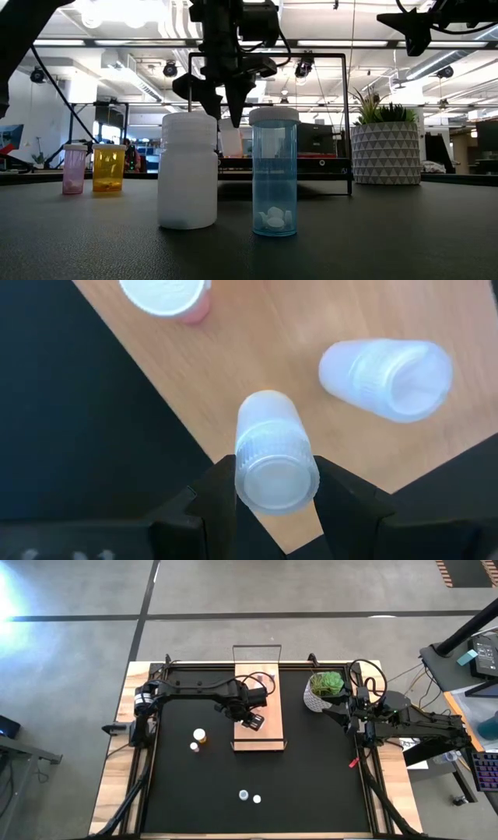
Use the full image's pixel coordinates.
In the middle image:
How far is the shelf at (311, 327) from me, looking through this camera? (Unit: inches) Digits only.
5.9
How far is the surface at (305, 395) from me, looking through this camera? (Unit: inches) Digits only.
6.4
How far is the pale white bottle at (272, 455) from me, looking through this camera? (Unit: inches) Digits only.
3.5
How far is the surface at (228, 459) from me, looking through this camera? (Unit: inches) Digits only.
3.9
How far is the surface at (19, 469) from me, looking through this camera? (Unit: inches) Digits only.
6.8
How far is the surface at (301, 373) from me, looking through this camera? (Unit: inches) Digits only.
6.2
